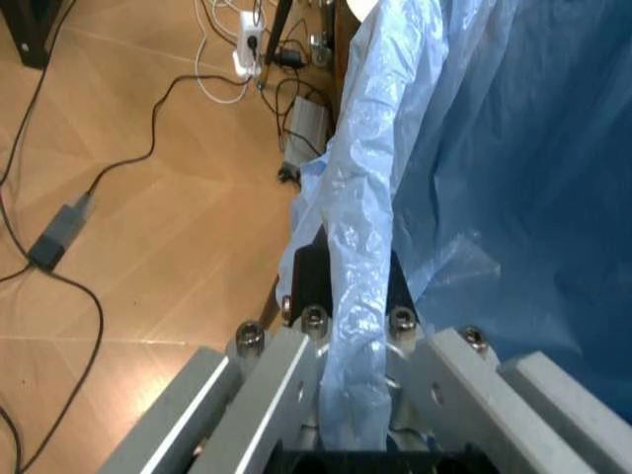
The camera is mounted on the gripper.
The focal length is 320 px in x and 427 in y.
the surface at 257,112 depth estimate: 1196 mm
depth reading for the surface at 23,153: 876 mm
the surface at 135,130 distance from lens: 1010 mm
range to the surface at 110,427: 725 mm
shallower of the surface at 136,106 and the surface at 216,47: the surface at 136,106
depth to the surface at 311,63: 1382 mm
